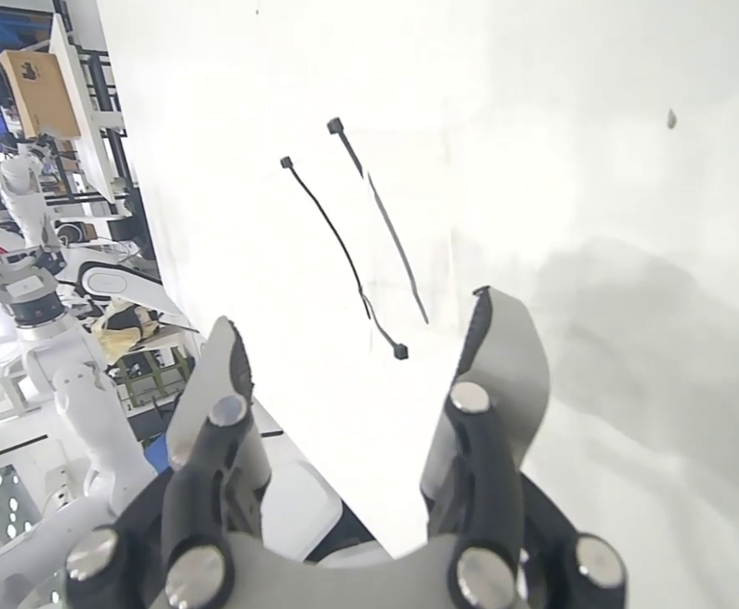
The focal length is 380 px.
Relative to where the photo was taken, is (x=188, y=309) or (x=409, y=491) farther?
(x=188, y=309)

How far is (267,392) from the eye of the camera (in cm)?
43.7

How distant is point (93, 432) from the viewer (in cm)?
64.9

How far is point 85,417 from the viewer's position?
2.105 ft

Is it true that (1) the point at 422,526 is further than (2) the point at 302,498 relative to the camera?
No

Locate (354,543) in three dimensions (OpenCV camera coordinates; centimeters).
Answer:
(-2.3, 36.1, 54.6)

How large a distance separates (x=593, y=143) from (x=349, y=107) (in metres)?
0.122

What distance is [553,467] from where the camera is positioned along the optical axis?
14.7cm

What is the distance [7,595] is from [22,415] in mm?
4846

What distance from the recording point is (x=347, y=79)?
186 millimetres

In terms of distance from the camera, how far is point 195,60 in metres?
0.333

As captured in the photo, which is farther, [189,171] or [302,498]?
[302,498]

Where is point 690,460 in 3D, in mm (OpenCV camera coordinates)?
(96, 47, 108)

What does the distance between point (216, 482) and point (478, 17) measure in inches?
6.18

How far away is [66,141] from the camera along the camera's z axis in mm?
1603

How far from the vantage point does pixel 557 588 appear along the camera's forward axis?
0.063 m

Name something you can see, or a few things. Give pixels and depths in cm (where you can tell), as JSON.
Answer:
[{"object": "black zip ties", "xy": [398, 245]}, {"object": "white table", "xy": [650, 67], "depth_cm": 9.5}]

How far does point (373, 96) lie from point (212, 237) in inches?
13.26
